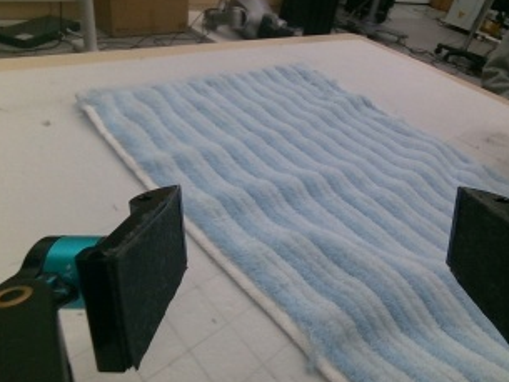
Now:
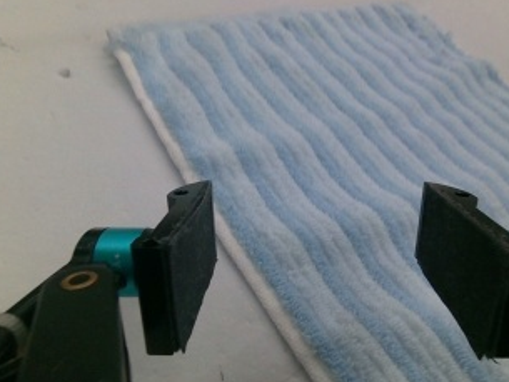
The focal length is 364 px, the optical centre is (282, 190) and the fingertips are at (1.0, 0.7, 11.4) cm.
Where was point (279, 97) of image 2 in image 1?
[204, 126]
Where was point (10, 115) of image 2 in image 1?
[9, 150]
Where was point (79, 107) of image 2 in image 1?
[58, 142]
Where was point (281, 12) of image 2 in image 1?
[205, 76]
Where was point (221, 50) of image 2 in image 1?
[160, 101]
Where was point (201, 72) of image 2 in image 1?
[145, 114]
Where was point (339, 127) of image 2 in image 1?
[248, 140]
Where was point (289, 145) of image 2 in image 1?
[211, 152]
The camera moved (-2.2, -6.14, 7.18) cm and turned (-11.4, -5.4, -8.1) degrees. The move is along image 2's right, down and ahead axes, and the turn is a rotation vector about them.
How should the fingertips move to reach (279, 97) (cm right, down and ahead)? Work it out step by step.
Match in image 1: (204, 126)
Lens distortion: small
With the camera's turn undone = (204, 126) rotated by (11.4, 5.4, 8.1) degrees = (251, 41)
Shift in y = 41 - 97 = -56 px
Pixels from centre = 41 - 190 = -149 px
Depth = (focal length × move down - pixels from centre × move ahead) / shift = (364 × (-6.14) - (-149) × 7.18) / (-56) = (-2234.96 - (-1069.82)) / (-56) = -1165.14 / (-56) = 20.8 cm
Right of the camera = (x - centre x) × depth / focal length = (279 - 282) × 20.8 / 364 = -0.2 cm
Down from the camera = (y - centre y) × depth / focal length = (97 - 190) × 20.8 / 364 = -5.3 cm
From the fingertips = (right, down, depth) - fingertips = (-0.2, -5.3, 20.8) - (1.0, 0.7, 11.4) = (-1.2, -6.0, 9.4) cm
If I closed now, would that point be between the fingertips? no
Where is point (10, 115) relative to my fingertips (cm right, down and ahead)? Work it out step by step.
Match in image 1: (9, 150)
Lens distortion: small
With the camera's turn undone = (9, 150) rotated by (11.4, 5.4, 8.1) degrees = (60, 43)
Shift in y = 43 - 115 = -72 px
Pixels from centre = 43 - 190 = -147 px
Depth = (focal length × move down - pixels from centre × move ahead) / shift = (364 × (-6.14) - (-147) × 7.18) / (-72) = (-2234.96 - (-1055.46)) / (-72) = -1179.5 / (-72) = 16.4 cm
Right of the camera = (x - centre x) × depth / focal length = (10 - 282) × 16.4 / 364 = -12.3 cm
Down from the camera = (y - centre y) × depth / focal length = (115 - 190) × 16.4 / 364 = -3.4 cm
From the fingertips = (right, down, depth) - fingertips = (-12.3, -3.4, 16.4) - (1.0, 0.7, 11.4) = (-13.3, -4.1, 5.0) cm
If I closed now, would that point be between the fingertips? no
